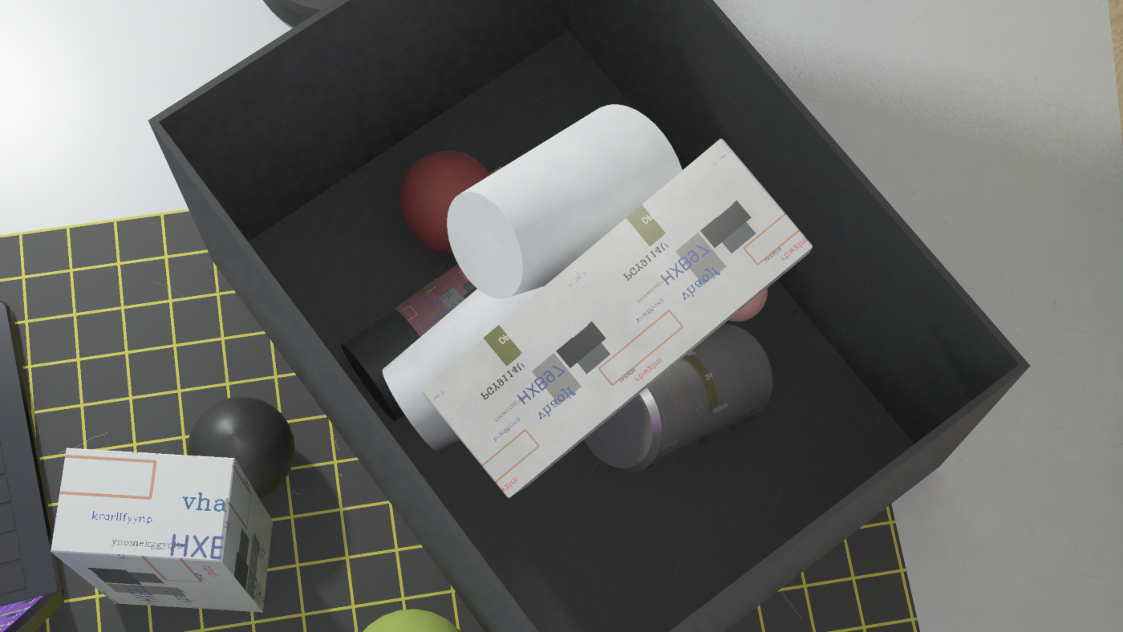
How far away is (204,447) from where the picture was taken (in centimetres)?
109.8

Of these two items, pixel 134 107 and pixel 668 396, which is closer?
pixel 668 396

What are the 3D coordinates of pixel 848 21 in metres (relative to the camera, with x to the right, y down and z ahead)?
(0.203, -0.209, 1.272)

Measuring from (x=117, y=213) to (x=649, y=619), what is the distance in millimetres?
448

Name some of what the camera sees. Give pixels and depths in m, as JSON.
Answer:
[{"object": "cup", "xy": [557, 200], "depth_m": 0.948}, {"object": "box", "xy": [617, 318], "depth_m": 0.928}]

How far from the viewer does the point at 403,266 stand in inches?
47.26

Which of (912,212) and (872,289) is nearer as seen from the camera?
(872,289)

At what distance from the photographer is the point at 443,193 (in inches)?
45.10

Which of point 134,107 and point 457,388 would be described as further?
point 134,107

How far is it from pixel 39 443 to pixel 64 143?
212 millimetres

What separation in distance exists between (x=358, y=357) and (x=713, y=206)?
0.295 meters

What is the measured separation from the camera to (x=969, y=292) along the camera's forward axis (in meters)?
1.207

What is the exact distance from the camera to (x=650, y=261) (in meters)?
0.926

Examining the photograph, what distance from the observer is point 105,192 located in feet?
3.993

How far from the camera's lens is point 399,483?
1.017 m

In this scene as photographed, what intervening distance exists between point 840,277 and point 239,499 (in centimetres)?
38.6

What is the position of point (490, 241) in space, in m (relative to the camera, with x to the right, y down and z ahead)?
(-0.038, -0.040, 0.951)

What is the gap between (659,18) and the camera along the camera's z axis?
3.609 feet
